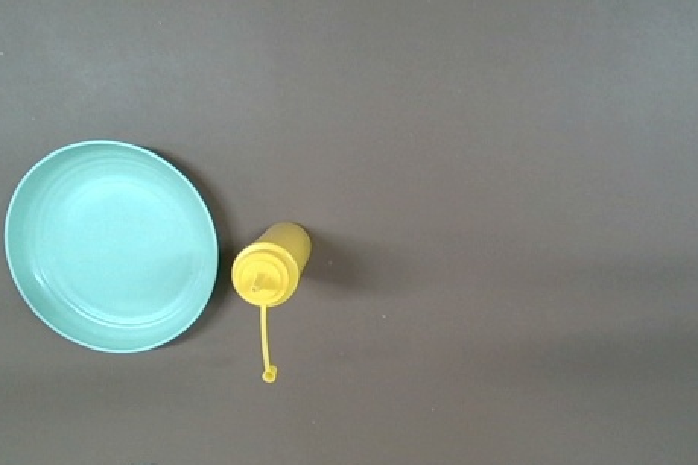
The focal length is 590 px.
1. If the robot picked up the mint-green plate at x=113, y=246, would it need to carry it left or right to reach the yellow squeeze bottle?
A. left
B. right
B
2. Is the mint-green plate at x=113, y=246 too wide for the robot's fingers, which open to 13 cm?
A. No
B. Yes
B
